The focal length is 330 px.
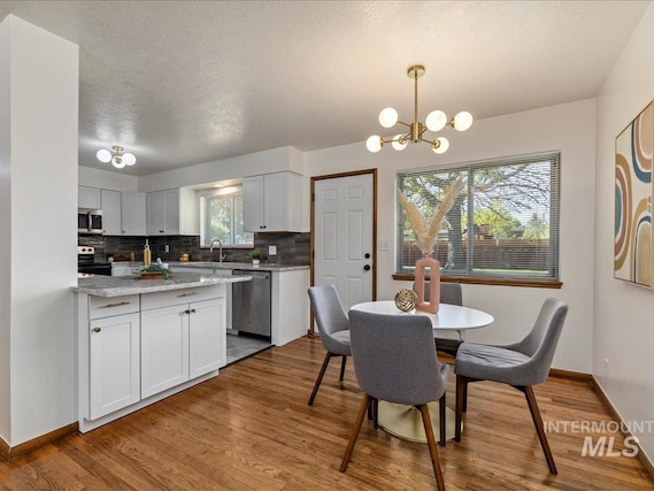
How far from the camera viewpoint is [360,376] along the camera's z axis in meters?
1.67

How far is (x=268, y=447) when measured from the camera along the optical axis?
1873 mm

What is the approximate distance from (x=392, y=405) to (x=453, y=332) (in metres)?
0.98

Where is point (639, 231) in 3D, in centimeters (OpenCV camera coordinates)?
(170, -8, 182)

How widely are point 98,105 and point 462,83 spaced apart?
3.05m

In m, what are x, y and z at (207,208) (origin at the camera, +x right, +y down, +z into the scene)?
(-2.05, -0.63, 5.50)

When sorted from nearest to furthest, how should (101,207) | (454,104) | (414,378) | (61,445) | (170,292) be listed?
(414,378) → (61,445) → (170,292) → (454,104) → (101,207)

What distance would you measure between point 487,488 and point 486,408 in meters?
0.87

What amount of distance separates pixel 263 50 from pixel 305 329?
3243 mm

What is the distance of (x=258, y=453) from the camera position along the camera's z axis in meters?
1.82

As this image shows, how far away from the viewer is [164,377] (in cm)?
238

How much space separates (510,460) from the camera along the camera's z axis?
180cm

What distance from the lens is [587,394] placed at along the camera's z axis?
2.63 meters

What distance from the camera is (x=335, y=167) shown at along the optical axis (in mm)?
4141

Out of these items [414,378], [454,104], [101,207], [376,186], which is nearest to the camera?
[414,378]

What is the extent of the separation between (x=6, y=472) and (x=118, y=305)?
948 mm

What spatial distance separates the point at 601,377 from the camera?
258cm

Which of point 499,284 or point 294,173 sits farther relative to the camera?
point 294,173

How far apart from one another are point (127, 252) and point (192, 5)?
5.17 meters

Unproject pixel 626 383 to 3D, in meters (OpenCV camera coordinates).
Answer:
(1.85, 0.85, 2.07)

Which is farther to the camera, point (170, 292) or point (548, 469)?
point (170, 292)

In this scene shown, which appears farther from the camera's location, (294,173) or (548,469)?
(294,173)

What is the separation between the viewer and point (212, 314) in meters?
2.75
